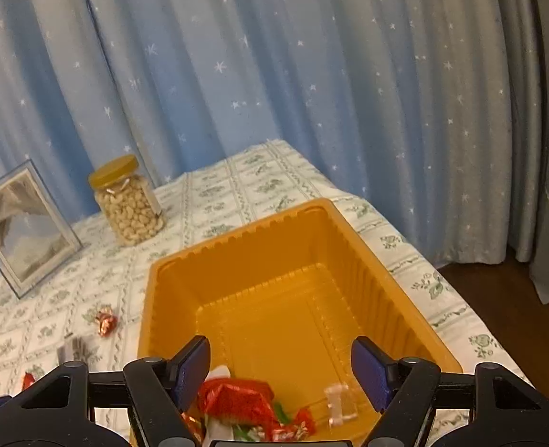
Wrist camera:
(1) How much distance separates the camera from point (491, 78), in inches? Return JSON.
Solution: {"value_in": 35.8}
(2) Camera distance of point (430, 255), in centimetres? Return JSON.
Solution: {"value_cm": 127.7}
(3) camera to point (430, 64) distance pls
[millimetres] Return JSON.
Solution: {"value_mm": 930}
